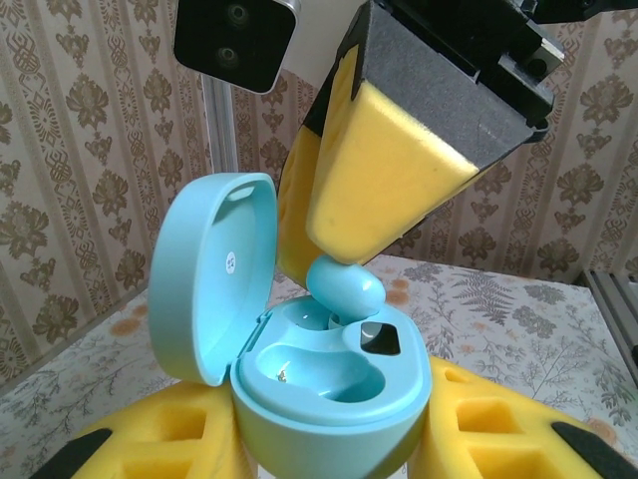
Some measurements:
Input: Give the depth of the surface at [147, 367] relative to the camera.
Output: 48.7 centimetres
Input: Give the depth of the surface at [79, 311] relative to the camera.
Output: 57.4 centimetres
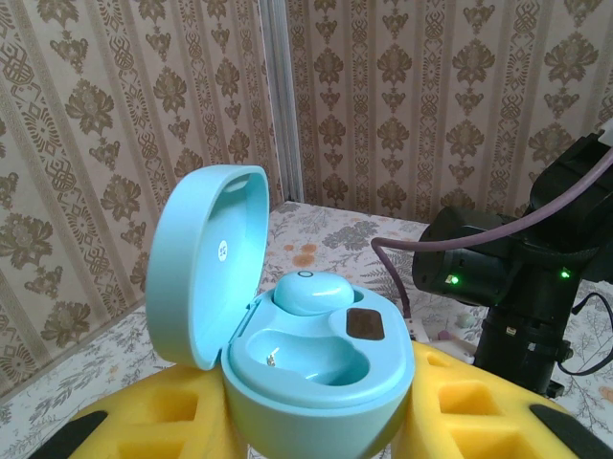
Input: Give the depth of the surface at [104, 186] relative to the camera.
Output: 54.6 centimetres
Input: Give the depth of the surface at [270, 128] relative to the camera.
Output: 86.1 centimetres
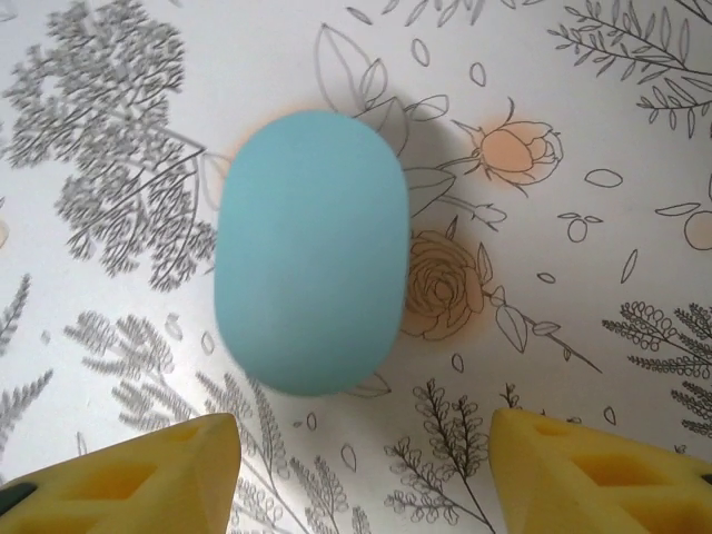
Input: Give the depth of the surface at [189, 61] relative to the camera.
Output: 11.8 centimetres
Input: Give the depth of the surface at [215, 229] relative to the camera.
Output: 11.7 centimetres
